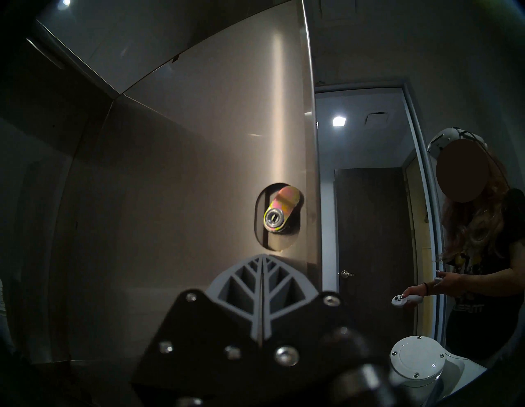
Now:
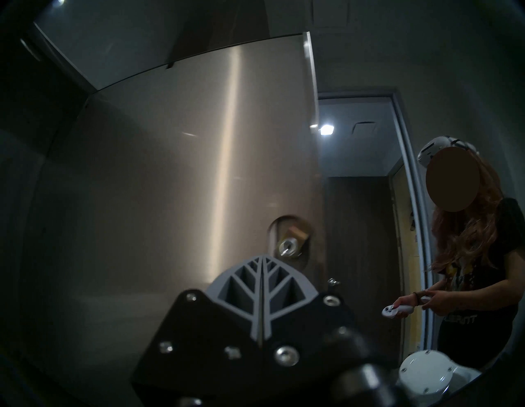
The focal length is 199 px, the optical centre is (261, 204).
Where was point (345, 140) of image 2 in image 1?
[358, 131]
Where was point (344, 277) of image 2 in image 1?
[358, 268]
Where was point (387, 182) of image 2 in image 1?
[402, 173]
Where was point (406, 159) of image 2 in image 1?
[419, 151]
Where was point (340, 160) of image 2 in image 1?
[353, 152]
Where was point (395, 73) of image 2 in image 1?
[406, 64]
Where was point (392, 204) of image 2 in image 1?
[406, 195]
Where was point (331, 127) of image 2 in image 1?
[343, 119]
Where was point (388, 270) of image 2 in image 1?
[402, 262]
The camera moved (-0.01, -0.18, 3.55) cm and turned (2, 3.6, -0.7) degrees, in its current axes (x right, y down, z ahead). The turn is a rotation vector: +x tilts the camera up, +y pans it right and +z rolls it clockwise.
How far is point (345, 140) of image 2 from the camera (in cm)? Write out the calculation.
Match in image 1: (358, 131)
Lens distortion: small
Corrected for the turn = (358, 131) rotated by (-2, -3.6, 0.7) degrees = (343, 142)
Shift in x = 343 − 345 = -2 px, too small to triangulate
Depth by eye ≈ 239.3 cm
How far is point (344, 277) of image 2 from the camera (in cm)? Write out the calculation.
Match in image 1: (358, 268)
Lens distortion: small
Corrected for the turn = (358, 268) rotated by (-2, -3.6, 0.7) degrees = (343, 275)
Shift in y = 275 − 277 = -2 px, too small to triangulate
Depth by eye ≈ 248.1 cm
